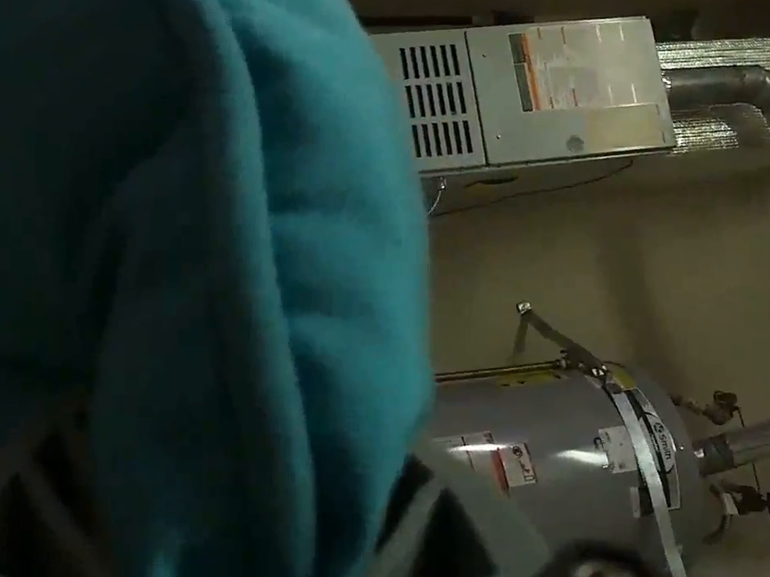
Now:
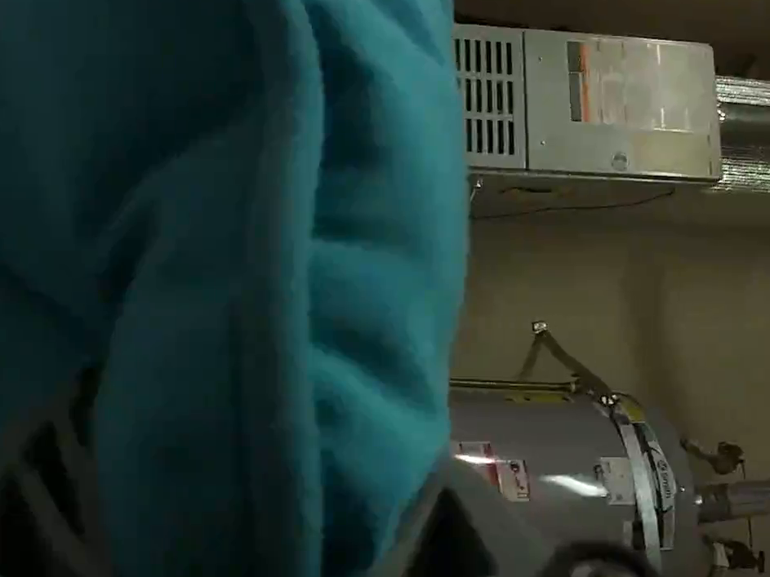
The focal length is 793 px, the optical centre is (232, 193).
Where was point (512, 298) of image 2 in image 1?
[492, 283]
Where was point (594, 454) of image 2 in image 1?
[592, 426]
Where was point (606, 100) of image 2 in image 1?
[554, 86]
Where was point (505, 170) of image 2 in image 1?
[466, 169]
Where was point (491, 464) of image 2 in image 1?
[495, 451]
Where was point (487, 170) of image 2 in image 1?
[449, 171]
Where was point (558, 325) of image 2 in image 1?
[541, 303]
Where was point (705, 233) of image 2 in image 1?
[670, 191]
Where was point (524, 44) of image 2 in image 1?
[468, 44]
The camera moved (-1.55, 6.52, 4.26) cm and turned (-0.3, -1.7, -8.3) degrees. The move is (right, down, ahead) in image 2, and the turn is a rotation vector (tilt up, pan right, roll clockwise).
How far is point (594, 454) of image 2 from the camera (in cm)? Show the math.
Same point in image 1: (592, 426)
Lens distortion: too large to triangulate
Estimated depth ≈ 183.4 cm
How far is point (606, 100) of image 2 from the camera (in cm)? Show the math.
Same point in image 1: (554, 86)
Lens distortion: too large to triangulate
Estimated depth ≈ 176.4 cm
